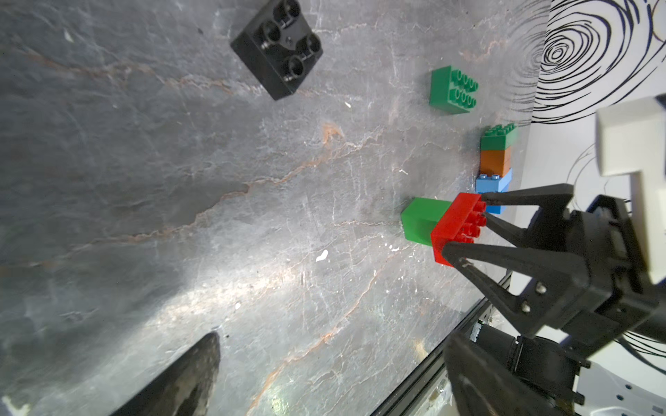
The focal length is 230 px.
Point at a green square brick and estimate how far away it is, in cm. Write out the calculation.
Pixel: (421, 215)
Edge pixels: (411, 240), (430, 199)
Apparent size = √((430 − 411)² + (240 − 199)²) = 45 px
True size ≈ 4.4 cm
Distance from the camera = focal length × true size / apparent size = 230 × 4.4 / 45 = 22.5 cm
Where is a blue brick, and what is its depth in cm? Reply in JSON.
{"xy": [489, 184], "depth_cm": 35.2}
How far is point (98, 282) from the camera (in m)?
0.094
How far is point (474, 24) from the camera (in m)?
0.282
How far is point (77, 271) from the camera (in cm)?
8.9
